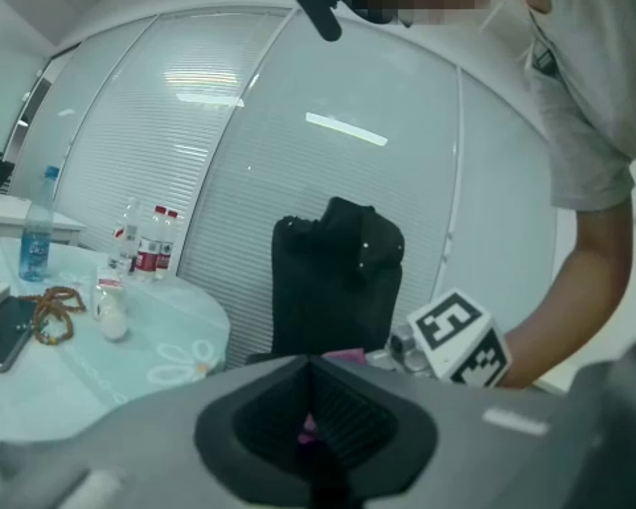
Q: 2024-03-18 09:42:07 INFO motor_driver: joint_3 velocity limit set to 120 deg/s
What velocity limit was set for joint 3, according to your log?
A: The velocity limit for joint 3 was set to 120 deg/s.
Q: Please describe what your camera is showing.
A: A wide-angle view past a dark gripper shows a person's arm beside a cube with black and white markers, a black chair in front of glass panels with blinds, and a table with bottles on the left.
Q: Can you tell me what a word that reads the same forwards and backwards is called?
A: A palindrome
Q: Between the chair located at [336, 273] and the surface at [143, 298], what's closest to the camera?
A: The surface at [143, 298]
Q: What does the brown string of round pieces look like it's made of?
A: It looks like it's made of wooden beads.
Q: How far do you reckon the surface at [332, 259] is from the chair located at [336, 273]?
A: 4.6 centimeters
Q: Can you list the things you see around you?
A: I can see plastic bottles, a string of brown beads, a phone, a table with a pale covering, a black chair, a person's arm and a cube with black and white markers.
